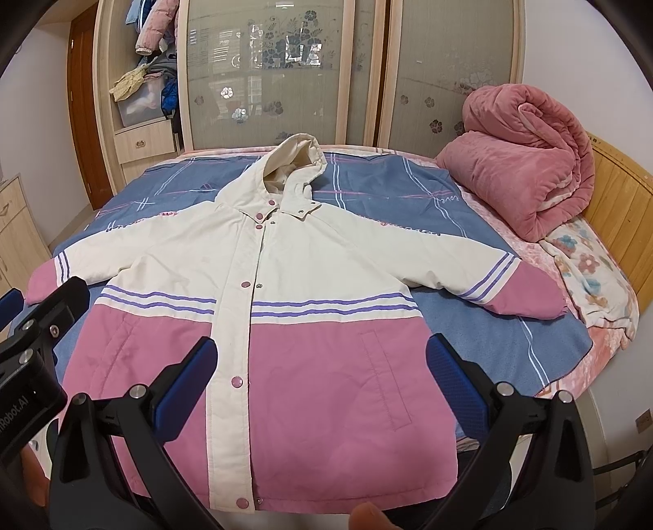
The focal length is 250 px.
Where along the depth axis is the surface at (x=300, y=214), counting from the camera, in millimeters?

Around 535 mm.

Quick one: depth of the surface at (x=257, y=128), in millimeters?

1050 mm from the camera.

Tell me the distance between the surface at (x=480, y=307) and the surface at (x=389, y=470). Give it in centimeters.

About 31.6 cm apart.

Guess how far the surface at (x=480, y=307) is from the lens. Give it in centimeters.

Somewhere near 38.1 cm.

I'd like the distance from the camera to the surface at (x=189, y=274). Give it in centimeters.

38.7 cm or so.

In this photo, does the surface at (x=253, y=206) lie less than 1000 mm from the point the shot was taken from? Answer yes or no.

Yes

